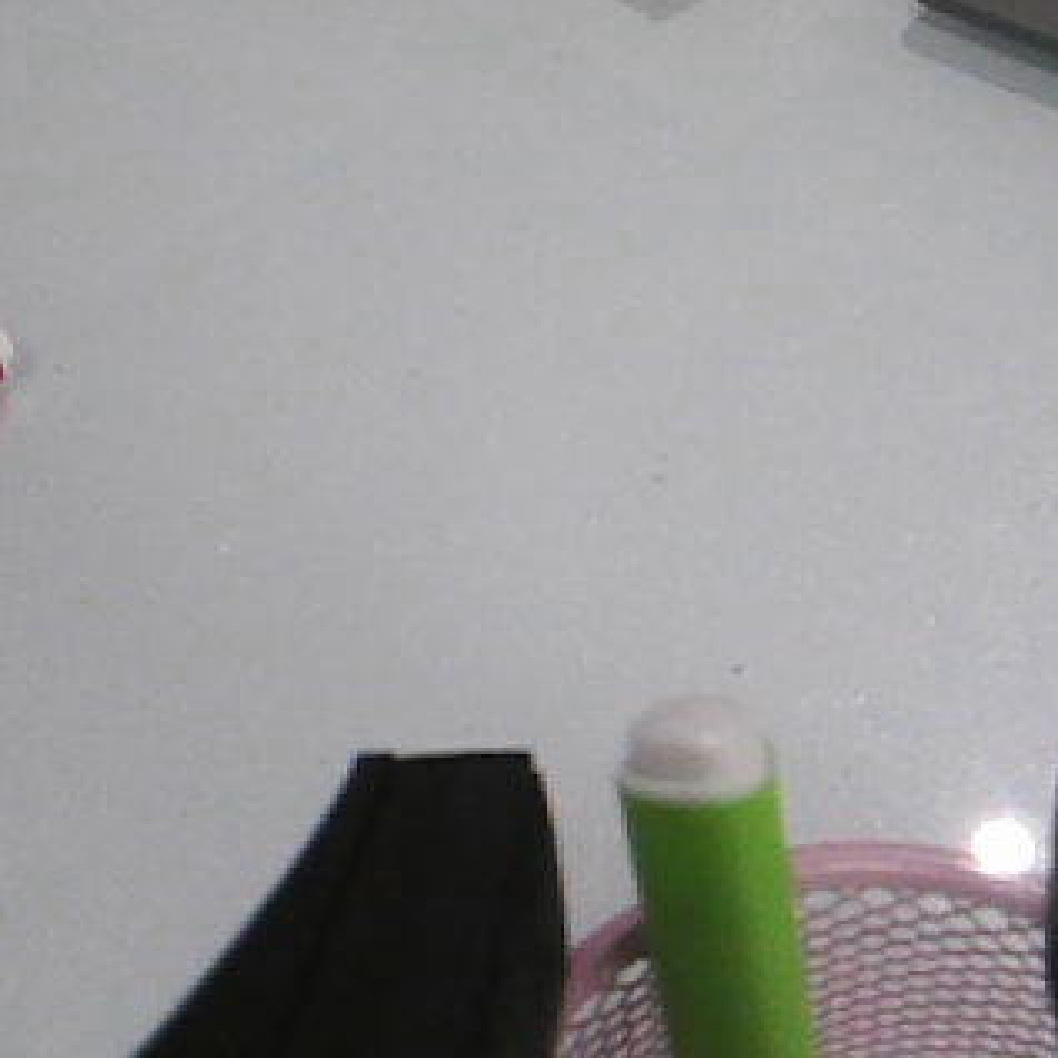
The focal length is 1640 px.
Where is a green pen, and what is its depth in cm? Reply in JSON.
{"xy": [695, 785], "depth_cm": 13.7}
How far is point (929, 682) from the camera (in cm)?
31.1
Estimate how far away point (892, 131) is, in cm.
43.2
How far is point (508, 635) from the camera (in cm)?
31.9
